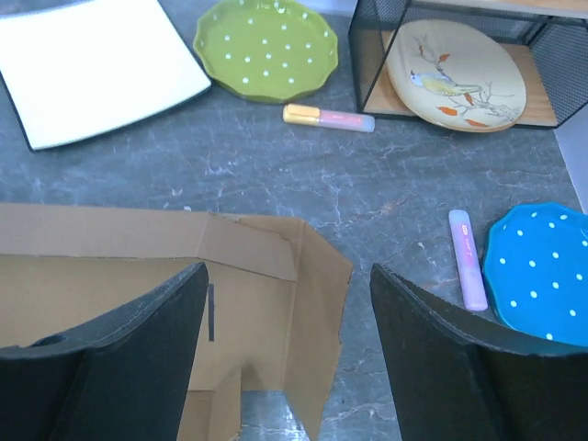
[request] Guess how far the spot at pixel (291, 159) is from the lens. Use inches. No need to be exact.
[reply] approximately 17 in
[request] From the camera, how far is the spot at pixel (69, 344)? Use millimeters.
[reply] approximately 71 mm
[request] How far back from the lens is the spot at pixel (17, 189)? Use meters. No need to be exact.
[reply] approximately 0.38 m
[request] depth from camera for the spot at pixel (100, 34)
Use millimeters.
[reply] approximately 455 mm
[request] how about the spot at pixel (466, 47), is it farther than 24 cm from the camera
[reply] yes
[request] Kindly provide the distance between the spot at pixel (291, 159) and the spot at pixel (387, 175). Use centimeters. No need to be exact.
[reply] approximately 12 cm
